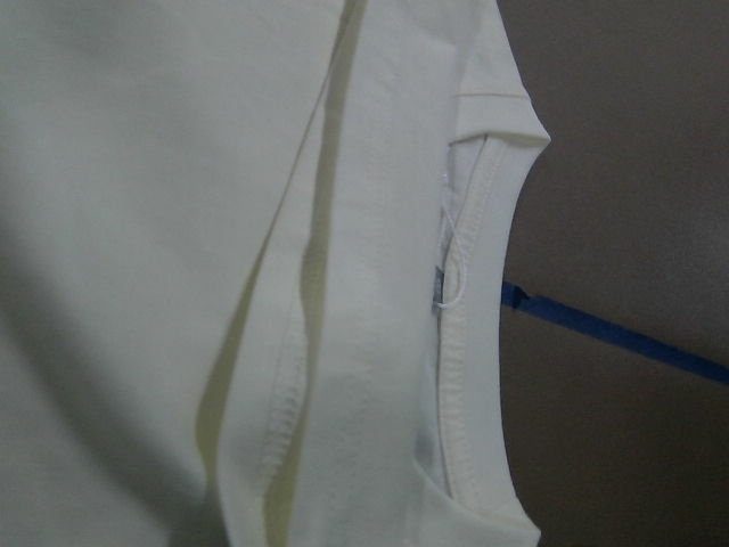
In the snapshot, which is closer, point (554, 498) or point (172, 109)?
point (172, 109)

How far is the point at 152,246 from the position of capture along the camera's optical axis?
0.152 m

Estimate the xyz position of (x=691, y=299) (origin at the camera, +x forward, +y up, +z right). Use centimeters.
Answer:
(27.9, -1.4, 17.3)

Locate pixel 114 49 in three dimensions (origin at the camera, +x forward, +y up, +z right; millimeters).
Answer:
(161, 68, -77)

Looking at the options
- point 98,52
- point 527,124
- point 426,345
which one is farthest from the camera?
point 527,124

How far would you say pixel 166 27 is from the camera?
0.172 metres

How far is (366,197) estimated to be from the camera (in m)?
0.195

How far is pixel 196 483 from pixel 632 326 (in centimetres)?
20.7

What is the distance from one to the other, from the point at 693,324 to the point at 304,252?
217 mm

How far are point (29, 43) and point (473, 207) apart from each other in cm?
16.0

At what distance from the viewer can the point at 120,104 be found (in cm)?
15.8

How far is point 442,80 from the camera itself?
23.0cm

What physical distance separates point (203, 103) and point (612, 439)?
0.213 metres

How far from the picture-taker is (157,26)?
170mm

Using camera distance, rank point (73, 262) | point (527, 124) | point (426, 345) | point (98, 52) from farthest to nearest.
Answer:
1. point (527, 124)
2. point (426, 345)
3. point (98, 52)
4. point (73, 262)

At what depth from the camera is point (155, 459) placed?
5.51 inches

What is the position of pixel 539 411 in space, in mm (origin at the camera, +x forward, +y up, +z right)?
(214, -57, 70)

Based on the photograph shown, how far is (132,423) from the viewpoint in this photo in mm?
139

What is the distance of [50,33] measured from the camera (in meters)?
0.153

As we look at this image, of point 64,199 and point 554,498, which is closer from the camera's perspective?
point 64,199

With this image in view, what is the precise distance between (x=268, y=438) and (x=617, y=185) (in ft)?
0.719

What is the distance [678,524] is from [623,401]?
60mm
